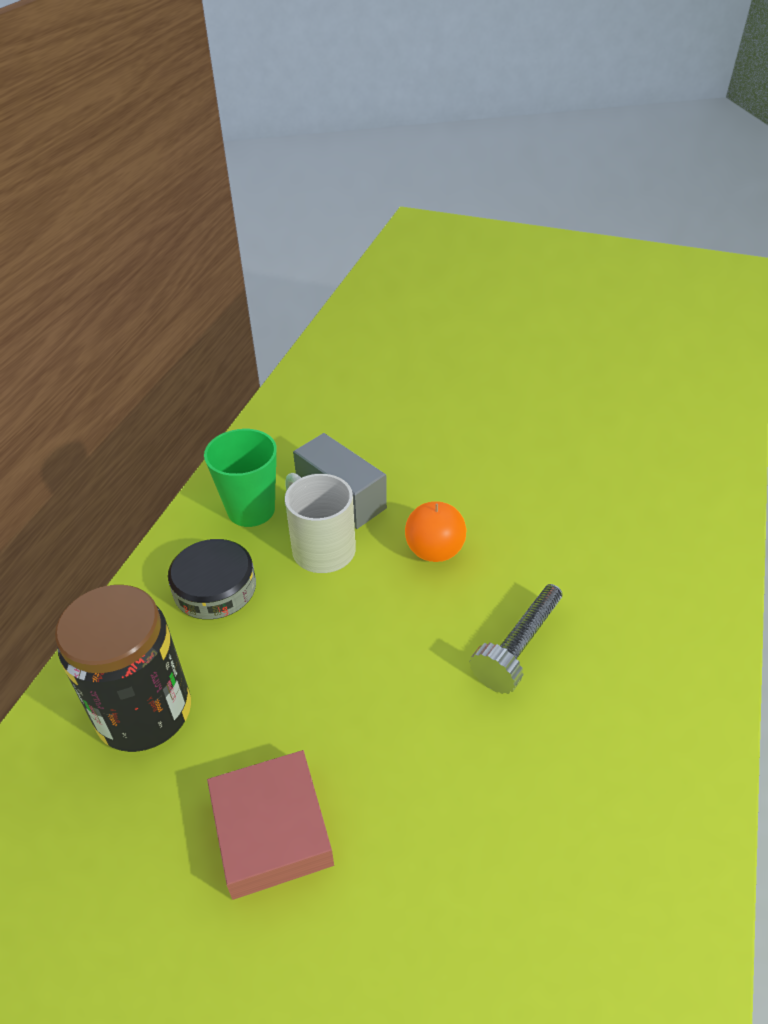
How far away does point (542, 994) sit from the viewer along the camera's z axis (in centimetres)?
56.7

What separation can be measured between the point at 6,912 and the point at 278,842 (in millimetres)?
212

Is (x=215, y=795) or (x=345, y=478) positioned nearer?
(x=215, y=795)

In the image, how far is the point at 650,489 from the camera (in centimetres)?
93.0

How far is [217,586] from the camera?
31.12 inches

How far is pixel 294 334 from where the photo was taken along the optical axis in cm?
269.1

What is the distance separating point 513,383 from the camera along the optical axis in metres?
1.08

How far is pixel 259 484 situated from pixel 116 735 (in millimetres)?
291

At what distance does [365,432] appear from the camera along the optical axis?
101.1 cm

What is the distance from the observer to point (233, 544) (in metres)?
0.83

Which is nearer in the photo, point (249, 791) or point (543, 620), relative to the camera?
point (249, 791)

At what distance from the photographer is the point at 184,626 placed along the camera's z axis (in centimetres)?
80.0

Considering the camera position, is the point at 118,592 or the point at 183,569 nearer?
the point at 118,592

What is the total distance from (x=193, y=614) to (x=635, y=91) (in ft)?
14.11

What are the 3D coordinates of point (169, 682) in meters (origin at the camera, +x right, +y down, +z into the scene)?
(-0.179, 0.142, 0.671)

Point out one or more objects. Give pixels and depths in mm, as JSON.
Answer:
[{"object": "box", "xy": [269, 824], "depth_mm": 624}, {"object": "cup", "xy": [249, 488], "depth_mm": 846}]

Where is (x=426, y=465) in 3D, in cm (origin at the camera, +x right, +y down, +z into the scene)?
(5.1, -5.6, 96.5)

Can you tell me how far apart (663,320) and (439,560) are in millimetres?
599
